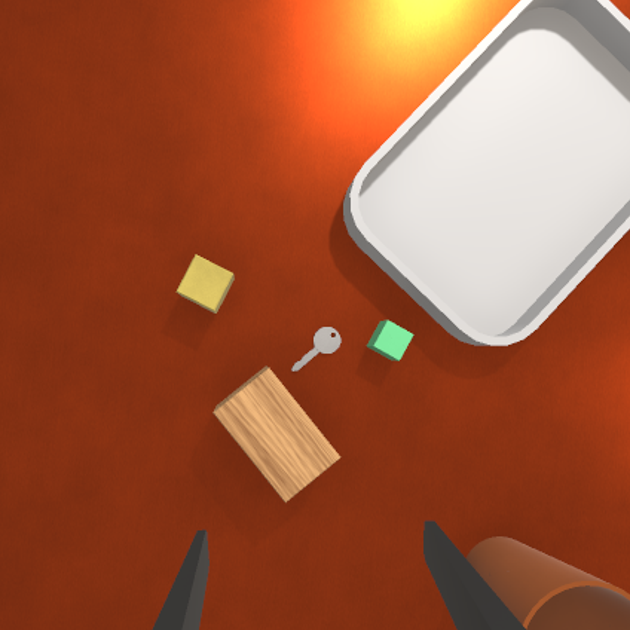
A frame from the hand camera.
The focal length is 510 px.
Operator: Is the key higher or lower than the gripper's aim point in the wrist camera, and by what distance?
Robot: Up: 9 mm
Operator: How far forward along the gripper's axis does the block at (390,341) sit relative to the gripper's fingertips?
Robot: About 243 mm
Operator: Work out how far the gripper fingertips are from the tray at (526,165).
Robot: About 388 mm
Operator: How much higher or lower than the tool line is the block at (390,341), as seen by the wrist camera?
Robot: Up: 16 mm
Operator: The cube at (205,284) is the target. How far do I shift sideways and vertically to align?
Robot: Left: 62 mm, up: 60 mm
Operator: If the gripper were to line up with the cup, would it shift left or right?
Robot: Right
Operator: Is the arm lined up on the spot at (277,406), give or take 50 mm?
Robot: Yes
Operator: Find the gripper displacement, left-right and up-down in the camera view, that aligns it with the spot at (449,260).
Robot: Right: 133 mm, up: 76 mm
